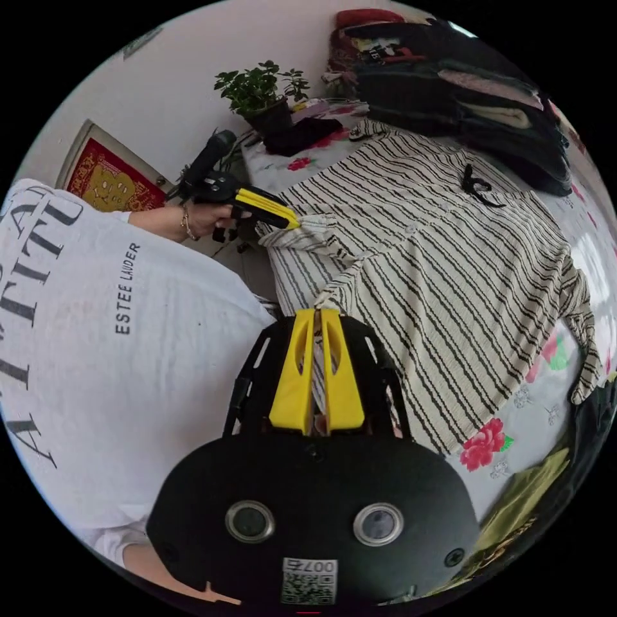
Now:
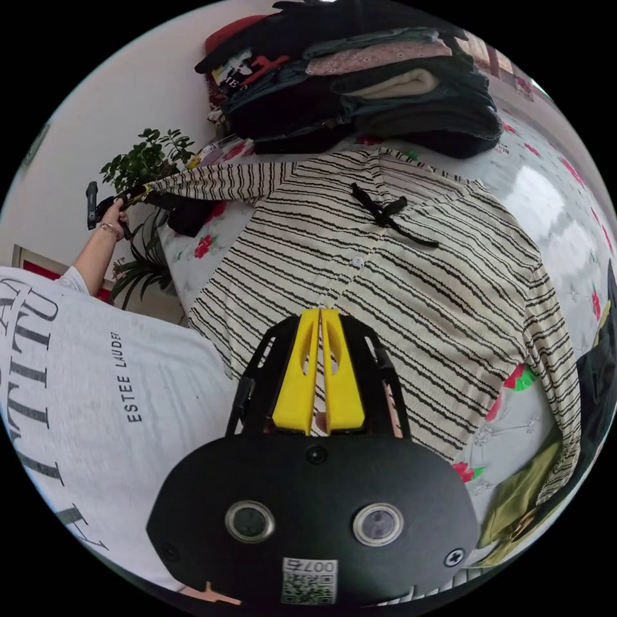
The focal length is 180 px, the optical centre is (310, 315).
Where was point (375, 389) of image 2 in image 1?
on the gripper
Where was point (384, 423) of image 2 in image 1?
on the gripper
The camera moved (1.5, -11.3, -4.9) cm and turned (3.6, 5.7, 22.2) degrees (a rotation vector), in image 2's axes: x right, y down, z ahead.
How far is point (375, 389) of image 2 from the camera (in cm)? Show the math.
Same point in image 1: it moves with the camera, so can't triangulate
Depth by eye ≈ 6.7 cm
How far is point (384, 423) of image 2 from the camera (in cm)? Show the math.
Same point in image 1: it moves with the camera, so can't triangulate
Depth by eye ≈ 5.5 cm
